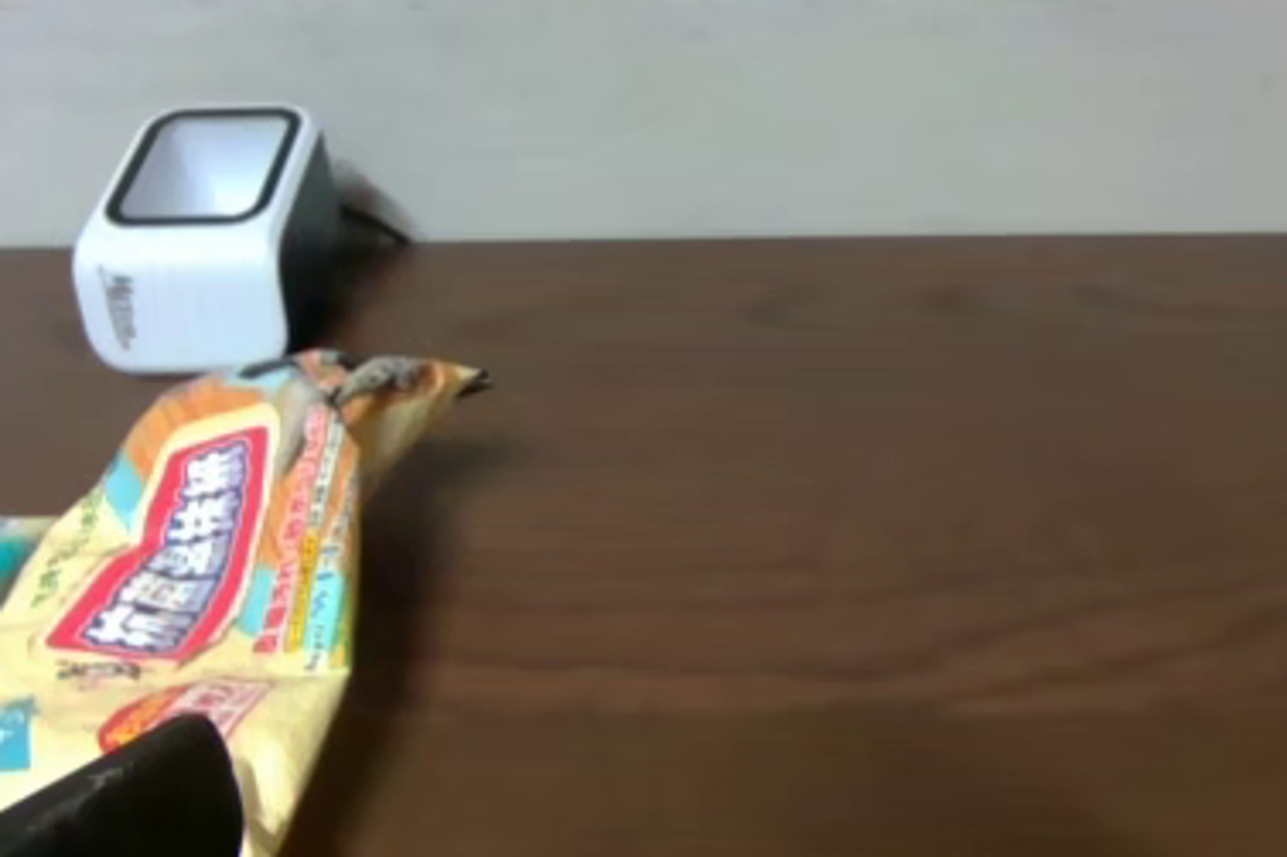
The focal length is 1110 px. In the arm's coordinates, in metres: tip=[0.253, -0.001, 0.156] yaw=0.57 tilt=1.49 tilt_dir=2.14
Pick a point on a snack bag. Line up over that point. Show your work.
Snack bag: pixel (179, 612)
Spot straight below the gripper: below the image
Gap right in the image ≈ -0.169 m
Gap up in the image ≈ 0.171 m
Image right, in the arm's axes = (cos(yaw), sin(yaw)) = (cos(0.57), sin(0.57)) = (0.842, 0.540)
Image up, in the arm's axes = (-sin(yaw), cos(yaw)) = (-0.540, 0.842)
Move = gap right · image right + gap up · image up = -0.169 · (0.842, 0.540) + 0.171 · (-0.540, 0.842) = (-0.235, 0.053) m
New position = tip + move = (0.253, -0.001) + (-0.235, 0.053) = (0.018, 0.052) m
Distance to move = √((-0.235)² + 0.053²) = 0.241 m
Lined up to begin with (within 0.02 m)? 0.241 ≥ 0.02, so no
